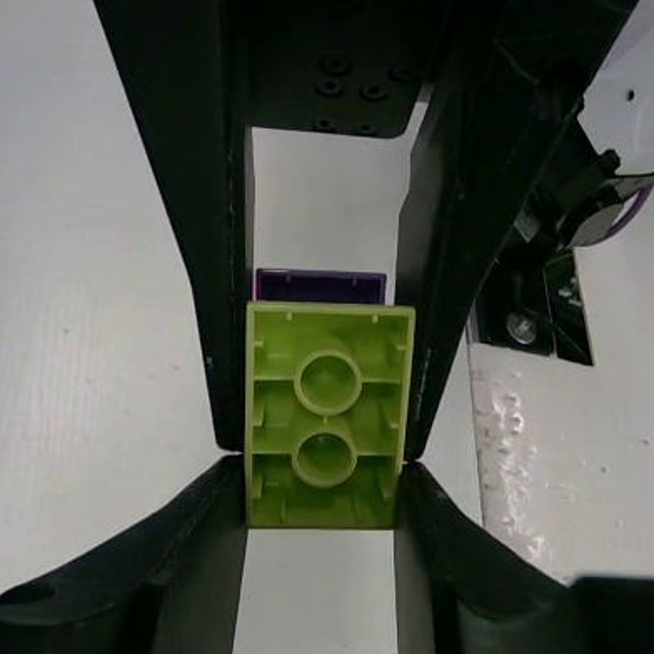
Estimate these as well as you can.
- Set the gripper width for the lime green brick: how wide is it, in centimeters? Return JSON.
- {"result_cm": 3.0}
